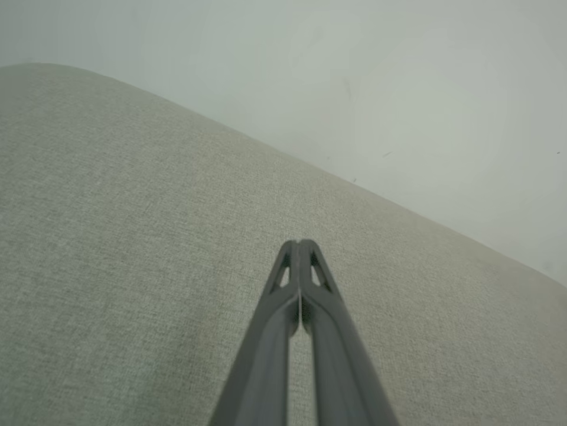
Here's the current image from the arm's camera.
From where the camera is, is point [520, 227] the more distant one compared to point [229, 203]?
Answer: yes
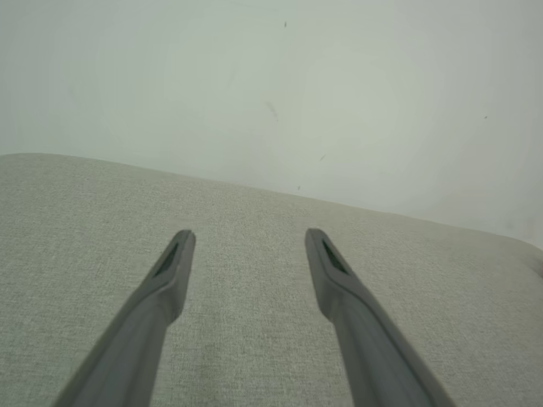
From where the camera is, is point [8, 76] the more distant one compared to point [59, 189]?
Answer: yes
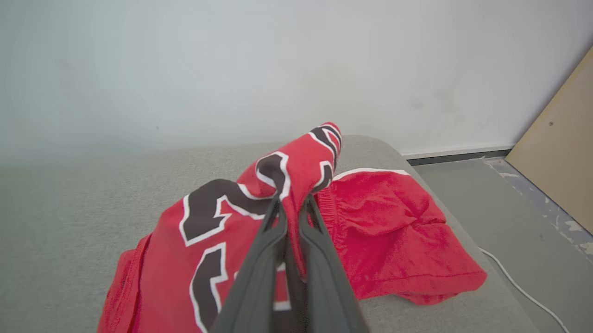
From where the camera is, is point [95, 31] the more distant one compared to point [460, 77]?
Answer: no
